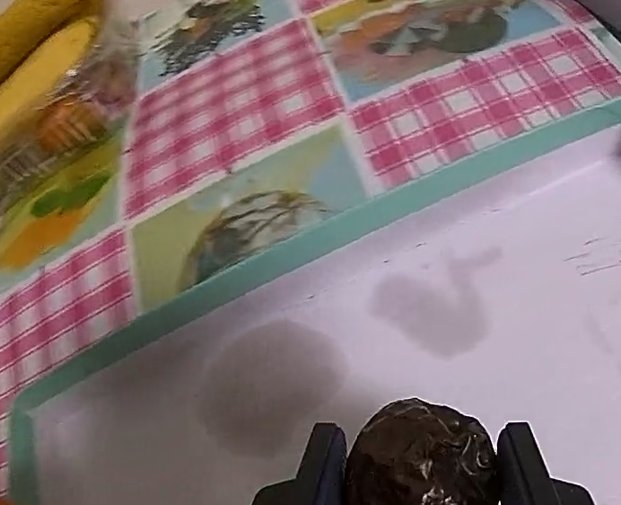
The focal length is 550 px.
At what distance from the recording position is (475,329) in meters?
0.178

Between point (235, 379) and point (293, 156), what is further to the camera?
point (293, 156)

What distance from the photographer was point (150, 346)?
0.686 ft

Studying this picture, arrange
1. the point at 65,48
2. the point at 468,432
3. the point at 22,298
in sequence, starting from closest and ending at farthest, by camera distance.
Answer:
the point at 468,432 → the point at 22,298 → the point at 65,48

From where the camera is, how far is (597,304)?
0.166 m

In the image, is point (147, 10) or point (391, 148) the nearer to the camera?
point (391, 148)

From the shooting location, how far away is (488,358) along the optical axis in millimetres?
171

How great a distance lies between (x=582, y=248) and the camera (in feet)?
0.583

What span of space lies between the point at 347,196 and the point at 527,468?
0.499 feet

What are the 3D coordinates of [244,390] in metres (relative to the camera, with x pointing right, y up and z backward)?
(-0.025, -0.050, -0.199)

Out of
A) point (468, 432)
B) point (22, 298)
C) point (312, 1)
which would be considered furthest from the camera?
point (312, 1)

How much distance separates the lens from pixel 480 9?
0.263m

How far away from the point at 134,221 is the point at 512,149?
7.12 inches

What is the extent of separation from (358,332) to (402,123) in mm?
96

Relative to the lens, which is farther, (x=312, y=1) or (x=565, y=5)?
(x=312, y=1)

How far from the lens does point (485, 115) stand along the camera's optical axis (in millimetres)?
221

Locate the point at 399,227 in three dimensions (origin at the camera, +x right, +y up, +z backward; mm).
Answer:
(32, 9, -197)

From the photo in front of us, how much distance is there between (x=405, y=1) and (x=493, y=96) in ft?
0.375

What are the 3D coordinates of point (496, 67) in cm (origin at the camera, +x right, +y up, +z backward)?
(8.2, 8.6, -23.1)

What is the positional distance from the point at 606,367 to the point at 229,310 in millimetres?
135

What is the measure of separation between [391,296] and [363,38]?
159 millimetres

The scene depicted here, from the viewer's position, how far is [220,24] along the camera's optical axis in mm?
362

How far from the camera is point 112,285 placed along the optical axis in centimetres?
25.1
